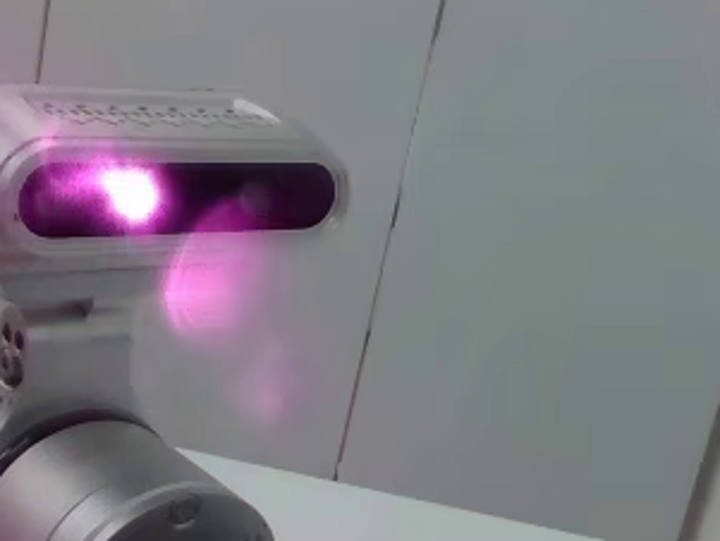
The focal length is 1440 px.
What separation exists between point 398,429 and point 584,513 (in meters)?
0.188

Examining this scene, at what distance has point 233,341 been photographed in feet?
4.202

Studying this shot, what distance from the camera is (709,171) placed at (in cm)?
120.9

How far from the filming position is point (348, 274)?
1252 millimetres

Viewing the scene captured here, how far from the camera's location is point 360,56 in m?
1.199

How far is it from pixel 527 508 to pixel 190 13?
0.521m

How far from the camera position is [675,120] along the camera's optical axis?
47.24 inches

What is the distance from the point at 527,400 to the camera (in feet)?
4.172

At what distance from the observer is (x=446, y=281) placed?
1.246 metres

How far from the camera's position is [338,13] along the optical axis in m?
1.191

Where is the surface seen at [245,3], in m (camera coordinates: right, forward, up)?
(-0.091, 1.195, 0.213)

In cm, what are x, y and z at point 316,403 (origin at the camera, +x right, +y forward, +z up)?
(-3.9, 129.0, -11.8)

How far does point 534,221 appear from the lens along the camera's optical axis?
1.226 metres

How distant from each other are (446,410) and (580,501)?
151 mm

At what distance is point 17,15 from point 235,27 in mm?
183

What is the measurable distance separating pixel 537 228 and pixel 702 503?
12.50 inches

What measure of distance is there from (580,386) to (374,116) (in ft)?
0.974

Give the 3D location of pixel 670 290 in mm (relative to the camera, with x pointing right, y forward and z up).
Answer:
(268, 1236, -17)
